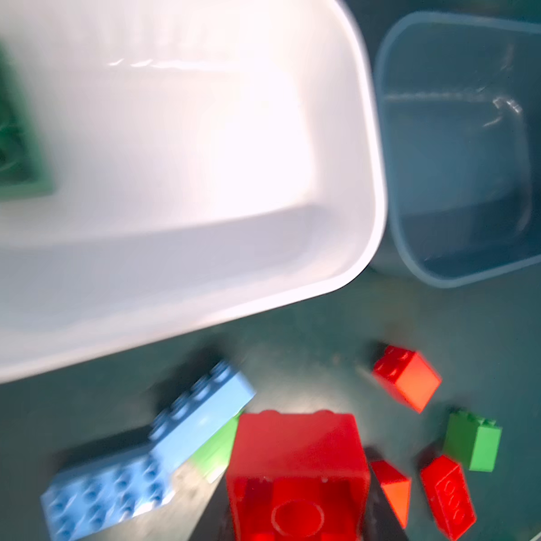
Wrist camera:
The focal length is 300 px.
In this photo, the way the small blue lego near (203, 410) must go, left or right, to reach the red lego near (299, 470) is right.
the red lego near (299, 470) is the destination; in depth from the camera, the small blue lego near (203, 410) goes closer
